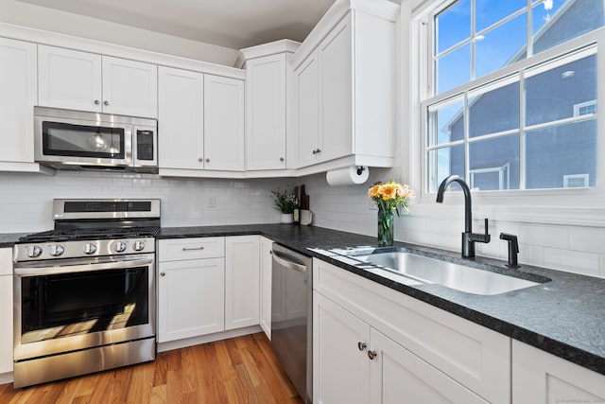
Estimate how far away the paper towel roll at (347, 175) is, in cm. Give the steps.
Edges: (325, 177), (369, 174)
True span ≈ 28.2 cm
Apparent span = √((369 − 325)² + (177 − 174)²) = 44 px
Focal length ≈ 300 px
Distance from the camera = focal length × true span ÷ apparent span = 300 × 28.2 ÷ 44 = 192.3 cm
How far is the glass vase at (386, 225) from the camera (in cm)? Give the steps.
Edges: (386, 210), (385, 246)
True span ≈ 20.8 cm
Apparent span = √((386 − 385)² + (246 − 210)²) = 36 px
Distance from the camera = focal length × true span ÷ apparent span = 300 × 20.8 ÷ 36 = 173.3 cm
